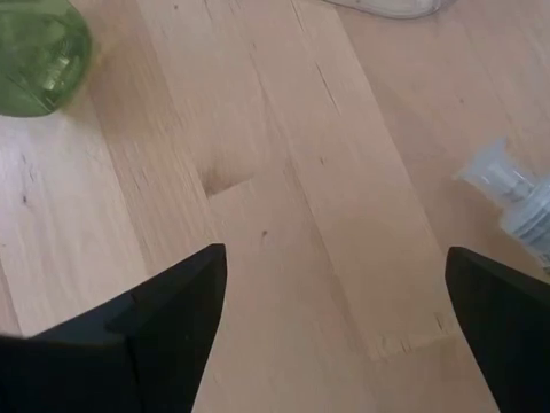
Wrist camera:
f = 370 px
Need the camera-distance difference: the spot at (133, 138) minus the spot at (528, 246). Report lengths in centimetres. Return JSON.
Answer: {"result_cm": 9.2}
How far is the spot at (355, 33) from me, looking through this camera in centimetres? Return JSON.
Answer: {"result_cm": 17.1}
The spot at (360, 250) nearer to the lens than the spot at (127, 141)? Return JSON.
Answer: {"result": true}
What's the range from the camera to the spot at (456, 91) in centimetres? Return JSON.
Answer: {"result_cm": 15.6}
